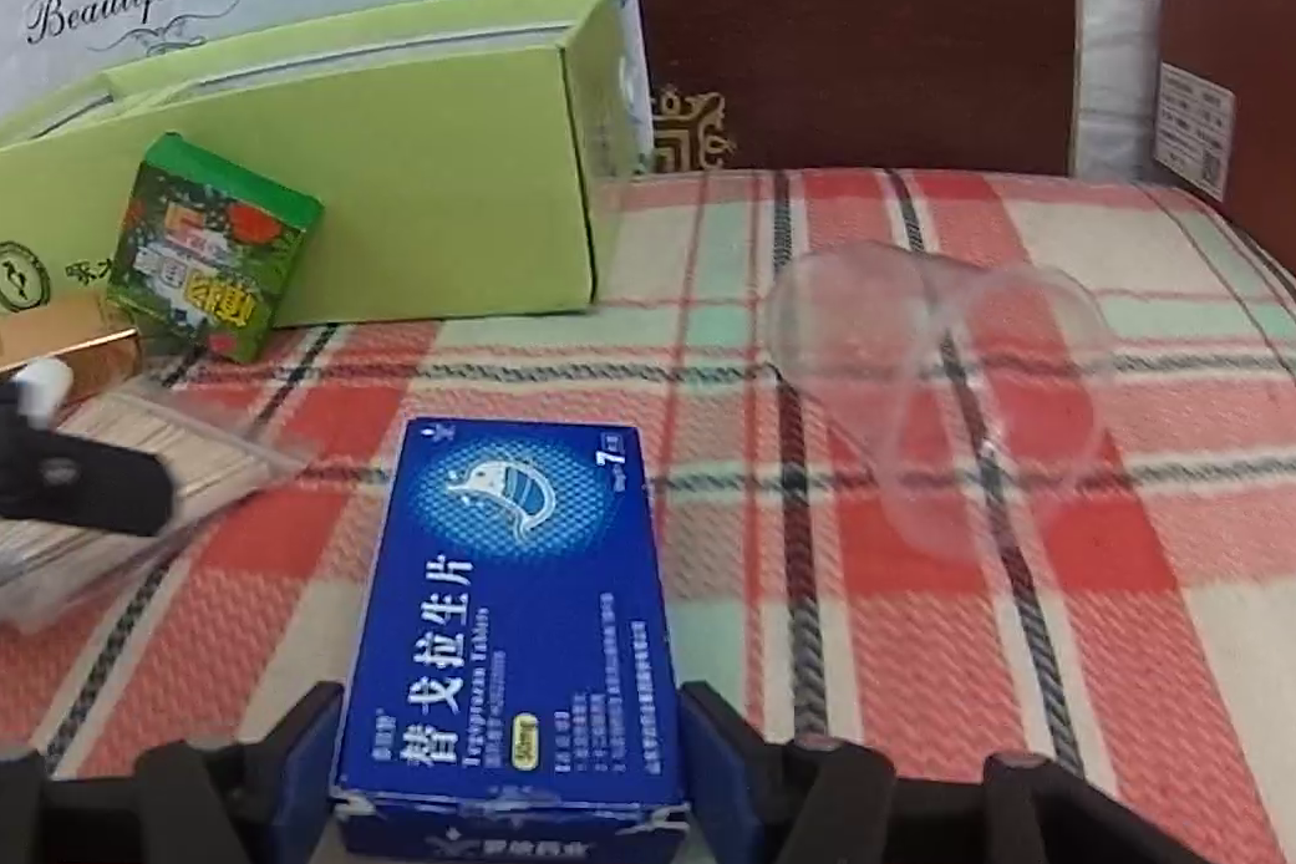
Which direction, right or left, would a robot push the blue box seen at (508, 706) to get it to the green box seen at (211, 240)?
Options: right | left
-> left
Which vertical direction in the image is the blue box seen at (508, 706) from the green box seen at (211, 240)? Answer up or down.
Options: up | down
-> down
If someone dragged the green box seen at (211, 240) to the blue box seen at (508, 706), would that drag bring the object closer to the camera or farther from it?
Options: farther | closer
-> closer
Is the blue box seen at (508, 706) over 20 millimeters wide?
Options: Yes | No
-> Yes
